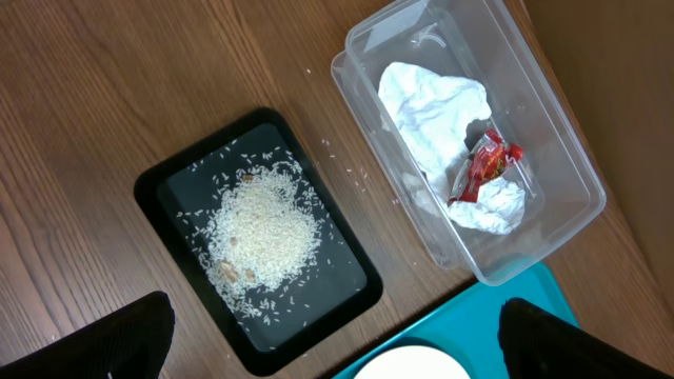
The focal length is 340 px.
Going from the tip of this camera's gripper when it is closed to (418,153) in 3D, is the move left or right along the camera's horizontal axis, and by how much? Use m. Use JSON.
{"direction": "right", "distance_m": 0.103}

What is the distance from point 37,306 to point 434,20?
0.60 meters

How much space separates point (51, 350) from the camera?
0.06 metres

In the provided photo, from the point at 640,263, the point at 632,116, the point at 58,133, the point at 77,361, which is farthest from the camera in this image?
the point at 640,263

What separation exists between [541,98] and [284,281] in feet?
1.24

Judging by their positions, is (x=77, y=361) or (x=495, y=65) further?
(x=495, y=65)

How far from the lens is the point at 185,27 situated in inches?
16.52

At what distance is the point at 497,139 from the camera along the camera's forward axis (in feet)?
1.53

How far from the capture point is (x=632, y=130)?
0.45m

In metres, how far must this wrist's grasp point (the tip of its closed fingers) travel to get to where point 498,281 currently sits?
0.32

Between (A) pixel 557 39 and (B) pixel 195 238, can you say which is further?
(A) pixel 557 39

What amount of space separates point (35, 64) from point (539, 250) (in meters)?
0.61

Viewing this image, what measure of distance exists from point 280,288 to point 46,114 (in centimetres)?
34.1

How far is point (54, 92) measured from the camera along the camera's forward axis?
15.47 inches

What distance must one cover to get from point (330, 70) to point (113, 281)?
1.212 feet

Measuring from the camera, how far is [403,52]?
459 mm

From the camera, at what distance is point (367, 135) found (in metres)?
0.45

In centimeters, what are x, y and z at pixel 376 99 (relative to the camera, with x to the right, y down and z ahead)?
(3.9, -9.4, 35.3)

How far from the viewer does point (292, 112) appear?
1.438 feet

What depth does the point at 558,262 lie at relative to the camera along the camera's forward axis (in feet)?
1.63

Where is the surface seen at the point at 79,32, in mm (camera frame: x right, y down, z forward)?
(-306, -187, 400)

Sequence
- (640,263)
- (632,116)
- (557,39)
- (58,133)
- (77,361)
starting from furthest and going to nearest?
(640,263)
(557,39)
(632,116)
(58,133)
(77,361)

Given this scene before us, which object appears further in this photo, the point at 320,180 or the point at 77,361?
the point at 320,180

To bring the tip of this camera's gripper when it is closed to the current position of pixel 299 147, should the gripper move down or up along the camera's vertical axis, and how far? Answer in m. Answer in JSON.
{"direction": "up", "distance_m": 0.088}

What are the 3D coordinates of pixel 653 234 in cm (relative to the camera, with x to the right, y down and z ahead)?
(45.7, 6.3, 49.1)

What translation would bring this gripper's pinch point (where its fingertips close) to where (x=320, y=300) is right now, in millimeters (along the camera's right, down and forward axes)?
(-22, 106, 341)

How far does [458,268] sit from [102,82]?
0.51 meters
